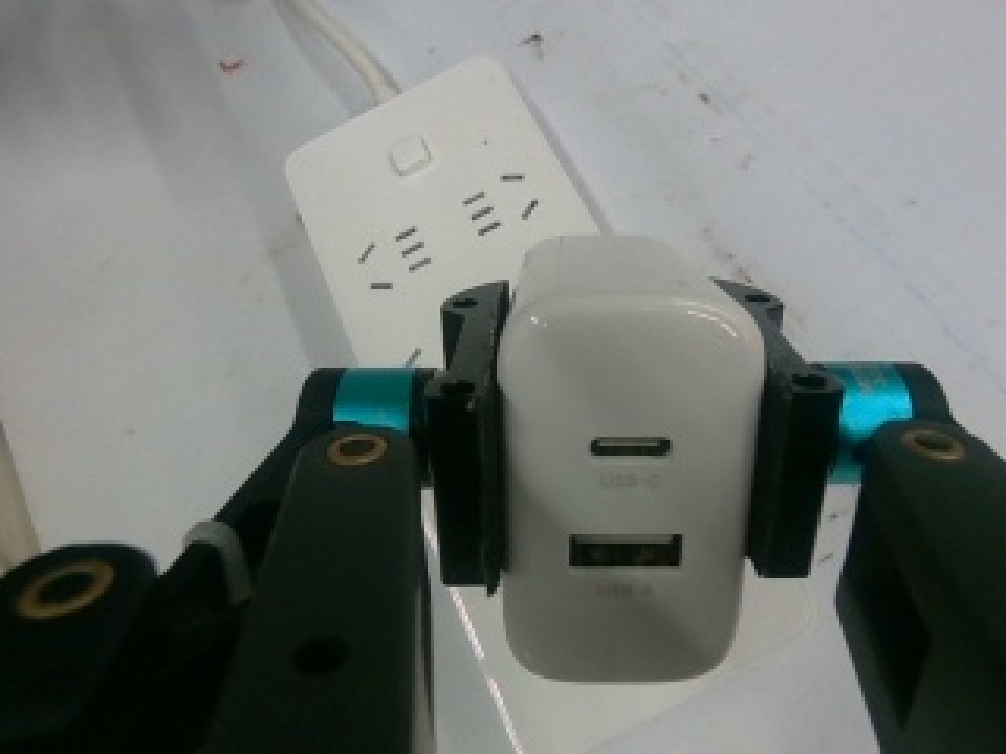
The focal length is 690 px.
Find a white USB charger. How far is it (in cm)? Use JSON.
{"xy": [630, 601], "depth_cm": 9.3}
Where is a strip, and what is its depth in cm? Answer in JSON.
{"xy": [407, 205], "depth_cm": 22.7}
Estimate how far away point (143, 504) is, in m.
0.243
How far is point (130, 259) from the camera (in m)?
0.278
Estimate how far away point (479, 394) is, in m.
0.081
